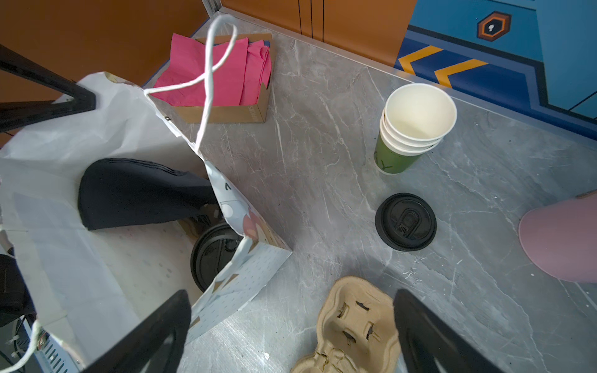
Q: Relative to my fingertips, how far to the side is the black lid @ (405, 216)?
A: Best guess: 18.1 cm to the right.
Q: How far must you still advance to be level with the black lid @ (405, 216)?
A: The black lid @ (405, 216) is 21.9 cm ahead.
